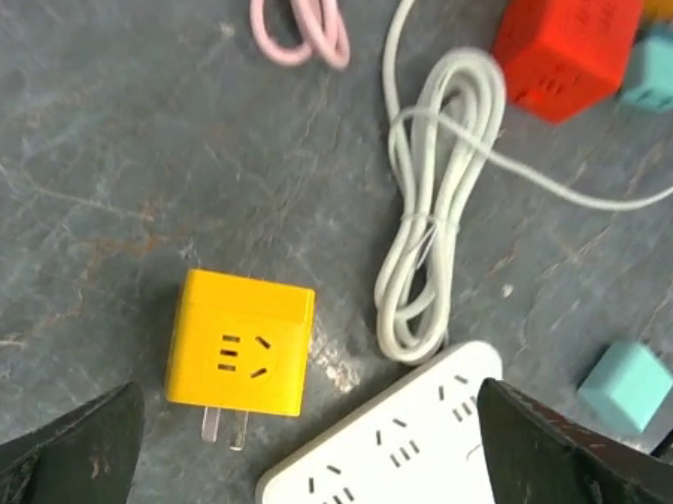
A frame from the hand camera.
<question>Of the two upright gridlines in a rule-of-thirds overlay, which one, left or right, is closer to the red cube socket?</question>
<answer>Right</answer>
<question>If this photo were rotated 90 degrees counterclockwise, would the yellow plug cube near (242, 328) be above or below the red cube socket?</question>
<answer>Below</answer>
